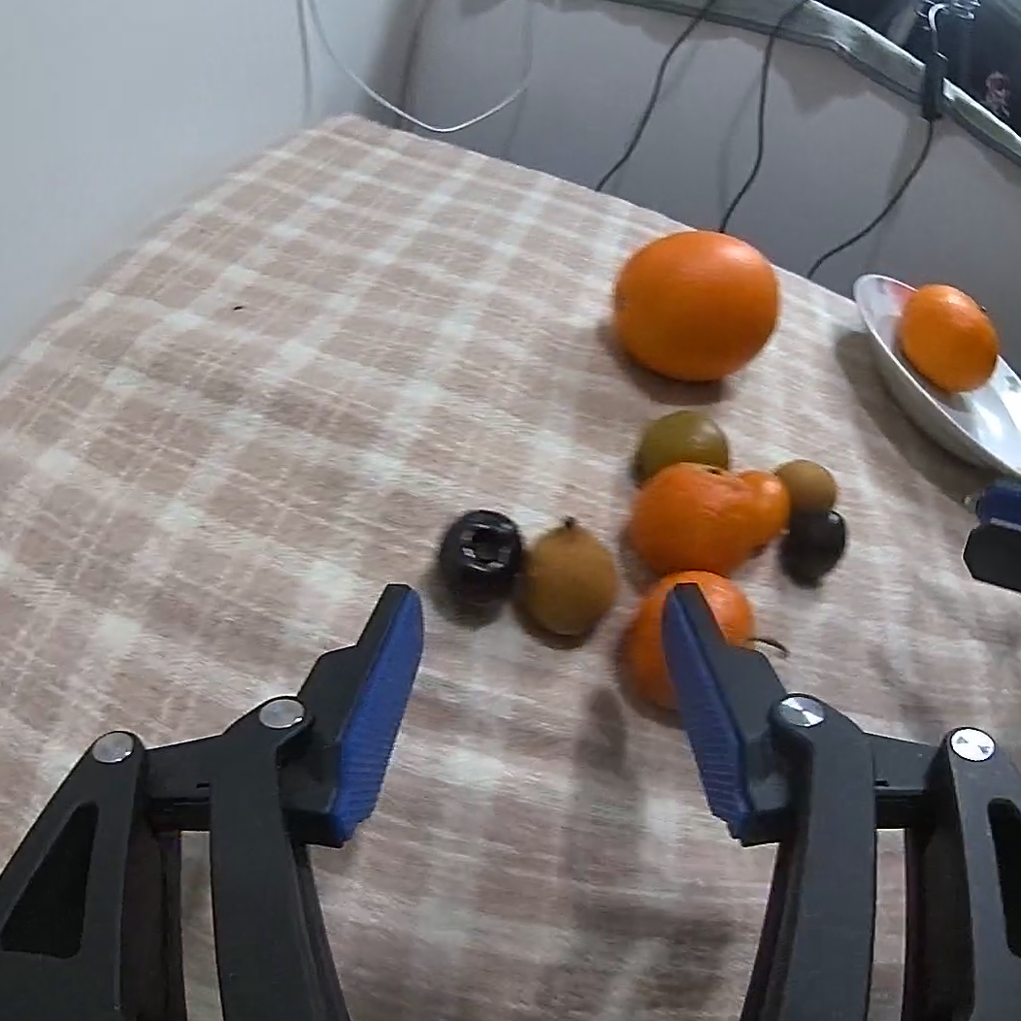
Input: Which is narrower in reality: the small dark round fruit located at (478, 554) or the large speckled orange located at (694, 309)?
Output: The small dark round fruit
Input: To reach the large speckled orange located at (694, 309), which way would the small dark round fruit located at (478, 554) need to slide across the image, right or left?
Output: Right
Input: To get the large speckled orange located at (694, 309) onto the small dark round fruit located at (478, 554), is the required image direction down or up?
Output: Down
